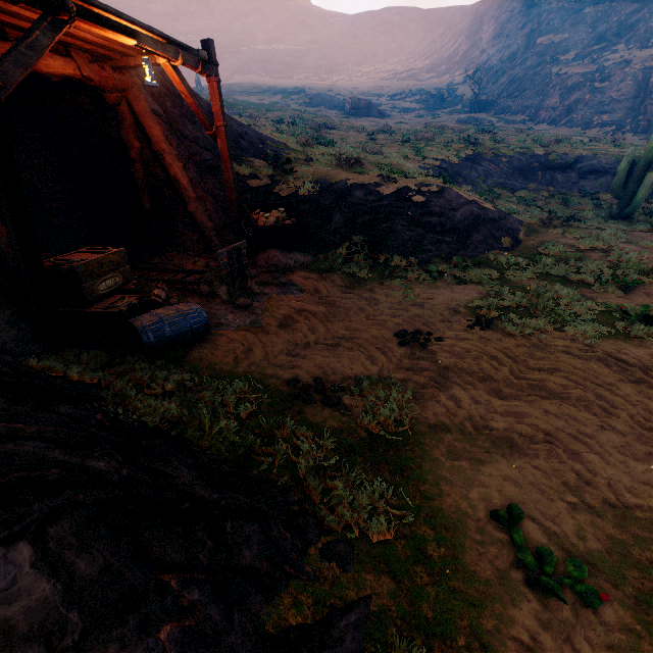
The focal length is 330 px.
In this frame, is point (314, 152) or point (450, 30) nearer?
point (314, 152)

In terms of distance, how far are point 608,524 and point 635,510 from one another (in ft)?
1.20

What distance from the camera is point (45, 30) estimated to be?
4.34 meters

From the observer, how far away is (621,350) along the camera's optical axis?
5.45 meters

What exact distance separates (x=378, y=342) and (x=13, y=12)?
7.73 metres

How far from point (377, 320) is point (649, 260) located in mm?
8993

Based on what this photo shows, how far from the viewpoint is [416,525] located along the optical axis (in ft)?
9.25

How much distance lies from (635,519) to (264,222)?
27.4 feet

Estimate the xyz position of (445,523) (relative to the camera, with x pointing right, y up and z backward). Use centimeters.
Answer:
(103, -171, -284)

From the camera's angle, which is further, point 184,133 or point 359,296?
point 184,133

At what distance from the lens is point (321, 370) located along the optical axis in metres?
4.94

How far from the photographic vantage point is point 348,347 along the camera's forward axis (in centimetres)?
557

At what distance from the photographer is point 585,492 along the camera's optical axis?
311 cm

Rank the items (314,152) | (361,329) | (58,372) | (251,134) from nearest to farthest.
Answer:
(58,372) → (361,329) → (251,134) → (314,152)

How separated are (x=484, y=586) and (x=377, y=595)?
2.70ft

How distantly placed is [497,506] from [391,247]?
780 cm

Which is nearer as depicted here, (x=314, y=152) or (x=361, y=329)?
(x=361, y=329)

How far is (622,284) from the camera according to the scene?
26.1ft

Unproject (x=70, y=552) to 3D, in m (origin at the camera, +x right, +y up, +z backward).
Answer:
(-1.10, -0.97, -1.40)

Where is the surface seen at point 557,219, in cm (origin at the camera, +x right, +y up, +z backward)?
(932, 430, -1316)

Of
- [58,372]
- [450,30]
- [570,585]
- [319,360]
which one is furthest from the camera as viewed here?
[450,30]

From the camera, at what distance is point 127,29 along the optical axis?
5.22m

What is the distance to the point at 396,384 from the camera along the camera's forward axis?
15.3ft
